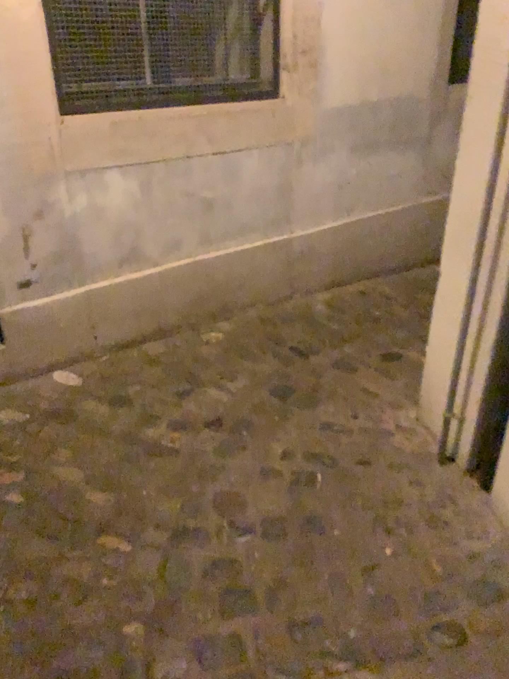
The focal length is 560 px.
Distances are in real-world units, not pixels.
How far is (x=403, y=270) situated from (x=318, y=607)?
2.55 m

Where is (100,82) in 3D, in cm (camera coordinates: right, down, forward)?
(-56, -92, 204)

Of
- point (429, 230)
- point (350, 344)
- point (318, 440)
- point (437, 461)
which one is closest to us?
point (437, 461)

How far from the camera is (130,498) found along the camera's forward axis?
167 cm

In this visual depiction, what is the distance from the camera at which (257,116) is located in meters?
2.45

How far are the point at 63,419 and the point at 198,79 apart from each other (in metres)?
1.47

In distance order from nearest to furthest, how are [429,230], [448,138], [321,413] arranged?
[321,413] < [448,138] < [429,230]

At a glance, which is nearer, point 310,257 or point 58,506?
point 58,506

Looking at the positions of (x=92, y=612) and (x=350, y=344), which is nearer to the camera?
(x=92, y=612)

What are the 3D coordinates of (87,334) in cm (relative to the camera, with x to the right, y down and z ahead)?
(-68, 1, 227)

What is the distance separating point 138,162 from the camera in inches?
84.9

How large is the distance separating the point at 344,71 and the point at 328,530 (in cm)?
213

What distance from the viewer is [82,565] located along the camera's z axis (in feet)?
4.78

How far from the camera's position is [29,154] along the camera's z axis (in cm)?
189

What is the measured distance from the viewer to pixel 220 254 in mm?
2566

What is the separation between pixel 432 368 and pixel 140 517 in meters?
1.01

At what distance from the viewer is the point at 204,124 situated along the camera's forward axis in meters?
2.30

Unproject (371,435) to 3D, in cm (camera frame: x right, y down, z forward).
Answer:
(40, 35, 190)

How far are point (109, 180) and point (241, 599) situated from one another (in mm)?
1527

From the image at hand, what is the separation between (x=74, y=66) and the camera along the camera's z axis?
1960 millimetres

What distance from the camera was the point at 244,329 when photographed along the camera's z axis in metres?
2.61

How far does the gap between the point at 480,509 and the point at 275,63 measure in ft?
6.79

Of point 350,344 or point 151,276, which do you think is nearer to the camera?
point 151,276
